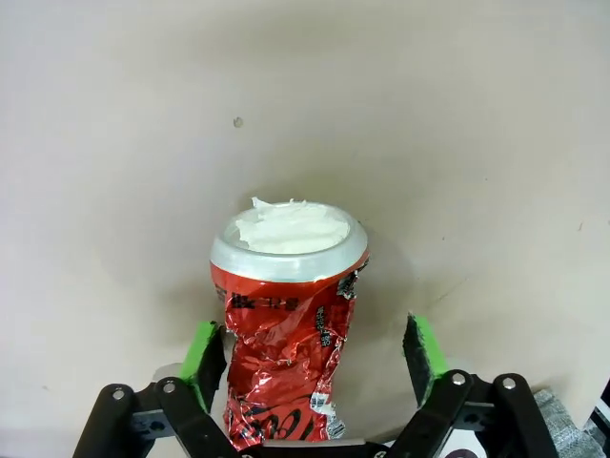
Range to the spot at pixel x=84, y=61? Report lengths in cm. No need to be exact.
I'd say 10 cm.

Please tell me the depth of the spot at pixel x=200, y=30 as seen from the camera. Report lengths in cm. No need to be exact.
Around 11 cm.

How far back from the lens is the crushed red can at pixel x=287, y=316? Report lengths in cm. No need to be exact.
Estimated at 11 cm.

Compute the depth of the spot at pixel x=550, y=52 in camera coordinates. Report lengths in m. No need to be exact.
About 0.12 m from the camera.

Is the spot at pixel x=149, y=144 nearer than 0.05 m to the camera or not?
no

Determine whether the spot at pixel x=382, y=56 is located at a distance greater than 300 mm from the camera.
no

